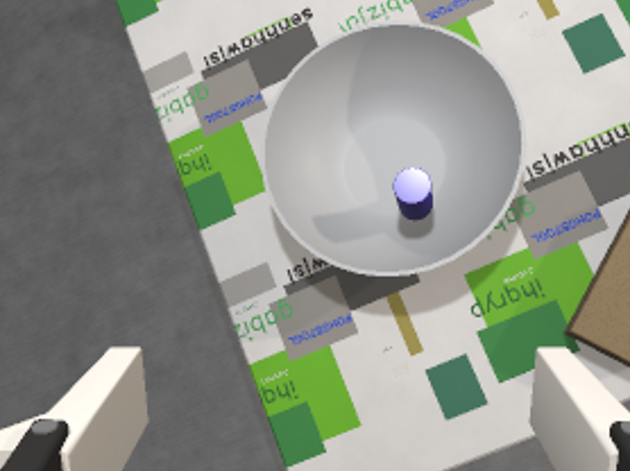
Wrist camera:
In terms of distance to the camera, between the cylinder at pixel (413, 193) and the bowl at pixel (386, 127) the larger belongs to the bowl.
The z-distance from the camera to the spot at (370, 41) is 468mm.
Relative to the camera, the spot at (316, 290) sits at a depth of 481mm.
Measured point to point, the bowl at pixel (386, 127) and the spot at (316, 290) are 134mm apart.
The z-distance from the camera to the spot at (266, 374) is 476mm.
